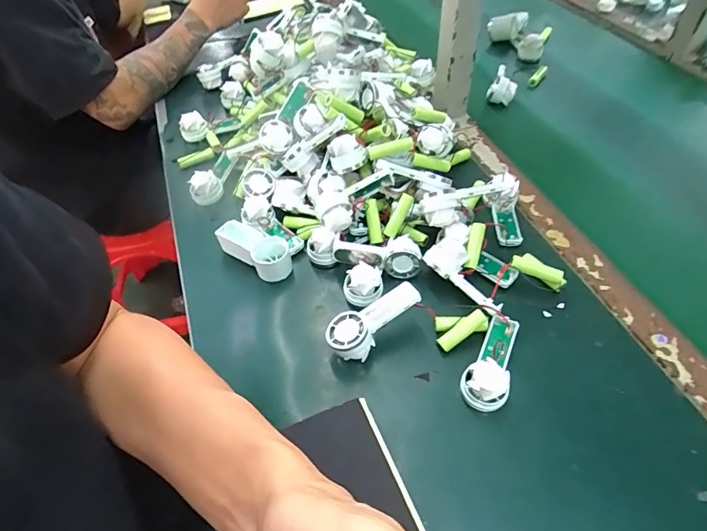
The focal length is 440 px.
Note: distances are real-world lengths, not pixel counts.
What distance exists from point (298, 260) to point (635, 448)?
369 mm

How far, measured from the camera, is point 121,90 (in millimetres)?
720

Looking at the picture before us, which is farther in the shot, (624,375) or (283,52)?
(283,52)

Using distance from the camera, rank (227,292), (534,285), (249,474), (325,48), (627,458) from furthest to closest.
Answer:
(325,48) → (227,292) → (534,285) → (627,458) → (249,474)

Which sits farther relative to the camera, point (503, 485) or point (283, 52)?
point (283, 52)

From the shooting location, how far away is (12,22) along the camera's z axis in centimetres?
59.3

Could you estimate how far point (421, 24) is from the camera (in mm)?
1048

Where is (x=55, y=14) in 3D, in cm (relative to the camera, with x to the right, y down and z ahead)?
(-42.8, -36.0, 62.7)

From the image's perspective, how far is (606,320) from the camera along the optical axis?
43.7 cm

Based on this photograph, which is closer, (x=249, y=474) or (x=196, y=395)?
(x=249, y=474)

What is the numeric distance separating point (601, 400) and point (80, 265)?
433 millimetres

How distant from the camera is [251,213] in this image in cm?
54.0

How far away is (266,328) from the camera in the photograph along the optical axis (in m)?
0.48

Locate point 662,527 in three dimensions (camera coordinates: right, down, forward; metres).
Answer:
(0.231, 0.196, 0.327)

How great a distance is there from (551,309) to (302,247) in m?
0.28

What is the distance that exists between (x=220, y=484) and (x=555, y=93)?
79.5cm

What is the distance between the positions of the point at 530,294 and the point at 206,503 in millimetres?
354

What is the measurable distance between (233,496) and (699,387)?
39.8cm

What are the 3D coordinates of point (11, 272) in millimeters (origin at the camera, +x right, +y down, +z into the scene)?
(-191, 4, 244)

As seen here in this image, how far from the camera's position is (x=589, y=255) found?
1.590 feet

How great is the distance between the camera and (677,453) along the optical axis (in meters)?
0.35

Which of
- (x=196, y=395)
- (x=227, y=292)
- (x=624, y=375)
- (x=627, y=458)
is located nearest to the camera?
(x=196, y=395)

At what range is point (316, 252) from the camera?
1.608 feet
